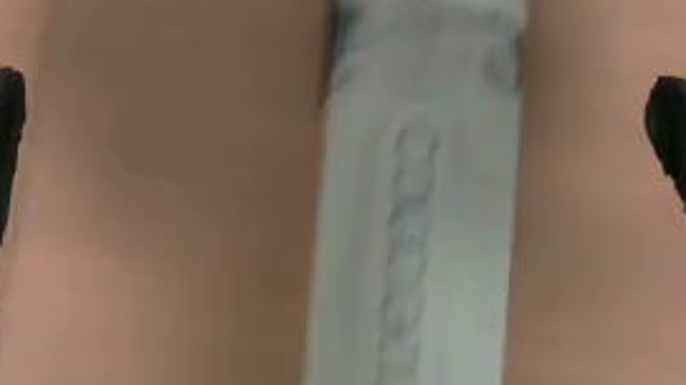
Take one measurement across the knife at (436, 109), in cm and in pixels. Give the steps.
Actual span: about 4.7 cm
Opposite edges: (326, 99), (520, 117)
Span in pixels = sqrt((520 - 326)^2 + (117 - 99)^2) = 195 px
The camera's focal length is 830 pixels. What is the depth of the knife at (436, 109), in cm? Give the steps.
Distance = focal length * actual span / span in pixels = 830 * 4.7 / 195 = 20.0 cm
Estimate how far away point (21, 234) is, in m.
0.20
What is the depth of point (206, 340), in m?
0.20
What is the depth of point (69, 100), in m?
0.21
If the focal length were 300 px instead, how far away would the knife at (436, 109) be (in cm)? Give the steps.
Distance = focal length * actual span / span in pixels = 300 * 4.7 / 195 = 7.2 cm
